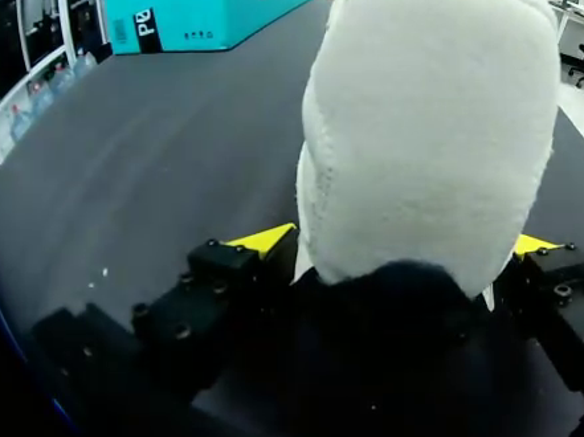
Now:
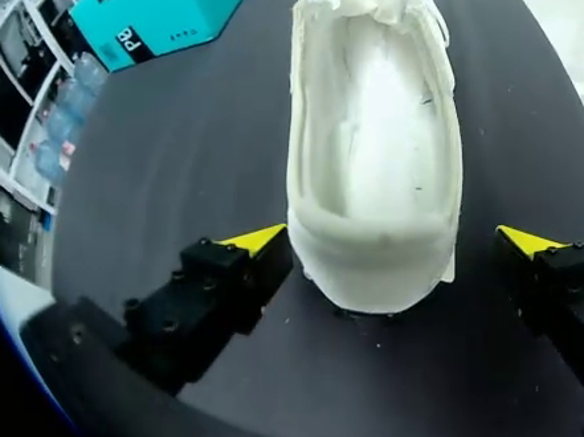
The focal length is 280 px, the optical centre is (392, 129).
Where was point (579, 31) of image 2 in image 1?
hidden
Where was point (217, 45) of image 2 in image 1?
[228, 56]
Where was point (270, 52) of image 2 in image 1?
[282, 71]
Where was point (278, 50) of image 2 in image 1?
[291, 71]
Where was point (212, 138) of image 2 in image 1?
[199, 126]
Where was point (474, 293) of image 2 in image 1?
[510, 335]
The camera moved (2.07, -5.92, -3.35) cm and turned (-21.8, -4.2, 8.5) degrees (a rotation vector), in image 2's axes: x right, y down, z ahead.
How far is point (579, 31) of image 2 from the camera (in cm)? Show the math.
In image 1: hidden, so can't triangulate
Estimated depth ≈ 149.7 cm
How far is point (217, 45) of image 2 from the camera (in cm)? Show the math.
In image 1: (228, 56)
Lens distortion: too large to triangulate
Estimated depth ≈ 29.2 cm
